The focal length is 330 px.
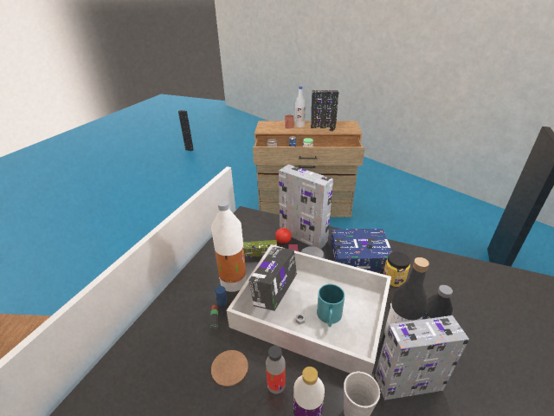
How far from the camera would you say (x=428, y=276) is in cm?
108.6

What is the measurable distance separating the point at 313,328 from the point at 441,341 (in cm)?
35.9

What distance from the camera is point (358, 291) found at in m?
1.036

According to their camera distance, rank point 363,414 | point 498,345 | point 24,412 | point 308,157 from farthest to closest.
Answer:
point 308,157
point 498,345
point 24,412
point 363,414

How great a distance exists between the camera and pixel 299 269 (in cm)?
111.8

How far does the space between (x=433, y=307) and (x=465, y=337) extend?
139mm

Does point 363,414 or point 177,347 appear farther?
point 177,347

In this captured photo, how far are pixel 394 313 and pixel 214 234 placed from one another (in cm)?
52.0

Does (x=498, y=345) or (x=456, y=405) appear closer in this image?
(x=456, y=405)

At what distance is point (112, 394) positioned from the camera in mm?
790

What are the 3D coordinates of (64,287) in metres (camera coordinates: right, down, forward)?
(-1.467, 0.547, 2.250)

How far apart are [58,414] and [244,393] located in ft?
1.411

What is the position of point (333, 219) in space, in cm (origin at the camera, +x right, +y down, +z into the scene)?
(49.4, 10.2, 283.8)

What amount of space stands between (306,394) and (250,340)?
0.976 feet

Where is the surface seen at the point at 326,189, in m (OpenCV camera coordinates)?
(0.164, -0.061, 1.077)

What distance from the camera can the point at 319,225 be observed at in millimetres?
1148

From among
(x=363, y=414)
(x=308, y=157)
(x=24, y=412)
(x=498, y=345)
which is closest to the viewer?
(x=363, y=414)

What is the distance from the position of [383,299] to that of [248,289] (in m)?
0.394

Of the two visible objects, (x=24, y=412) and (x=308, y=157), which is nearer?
(x=24, y=412)

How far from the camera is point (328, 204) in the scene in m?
1.131

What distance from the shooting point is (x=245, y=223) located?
4.449 ft

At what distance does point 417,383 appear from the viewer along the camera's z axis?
74.3 centimetres

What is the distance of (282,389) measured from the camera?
2.571 ft
